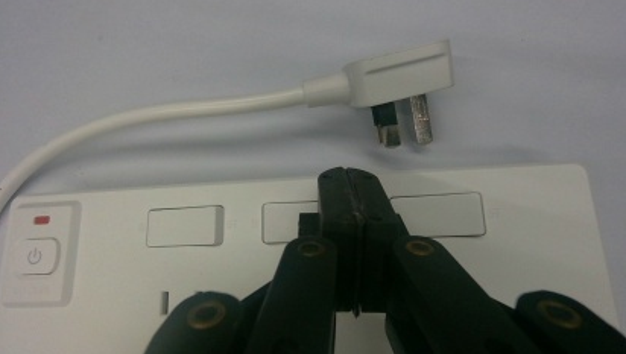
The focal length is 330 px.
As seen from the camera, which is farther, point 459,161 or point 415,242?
point 459,161

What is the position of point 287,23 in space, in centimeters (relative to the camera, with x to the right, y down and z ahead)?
(-1.2, -7.3, 15.8)

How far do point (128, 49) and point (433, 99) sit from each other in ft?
0.503

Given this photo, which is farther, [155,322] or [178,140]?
[178,140]

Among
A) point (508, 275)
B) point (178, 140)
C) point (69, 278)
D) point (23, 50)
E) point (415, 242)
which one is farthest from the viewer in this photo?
point (23, 50)

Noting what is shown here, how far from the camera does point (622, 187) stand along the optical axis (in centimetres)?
12.2

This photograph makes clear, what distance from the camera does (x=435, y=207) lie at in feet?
0.351

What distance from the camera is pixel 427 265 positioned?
0.064 metres

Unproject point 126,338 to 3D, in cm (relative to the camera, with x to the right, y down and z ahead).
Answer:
(-6.5, 5.7, 11.5)

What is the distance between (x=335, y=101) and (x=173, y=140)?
81 mm

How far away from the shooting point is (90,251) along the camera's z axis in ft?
0.406

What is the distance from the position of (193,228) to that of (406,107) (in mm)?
97

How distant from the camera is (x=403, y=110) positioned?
0.139 metres

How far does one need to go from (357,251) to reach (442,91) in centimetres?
9.5

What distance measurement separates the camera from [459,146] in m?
0.134

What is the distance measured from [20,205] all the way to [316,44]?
141 millimetres

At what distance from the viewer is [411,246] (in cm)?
7.0

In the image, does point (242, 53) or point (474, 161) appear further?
point (242, 53)

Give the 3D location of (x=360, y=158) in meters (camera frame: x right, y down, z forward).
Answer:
(0.020, -0.008, 0.140)

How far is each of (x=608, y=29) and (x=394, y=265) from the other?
145mm

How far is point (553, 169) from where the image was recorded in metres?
0.104

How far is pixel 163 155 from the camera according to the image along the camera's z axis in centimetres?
15.5

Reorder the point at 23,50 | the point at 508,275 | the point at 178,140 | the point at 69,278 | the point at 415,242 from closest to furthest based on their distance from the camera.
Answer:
1. the point at 415,242
2. the point at 508,275
3. the point at 69,278
4. the point at 178,140
5. the point at 23,50
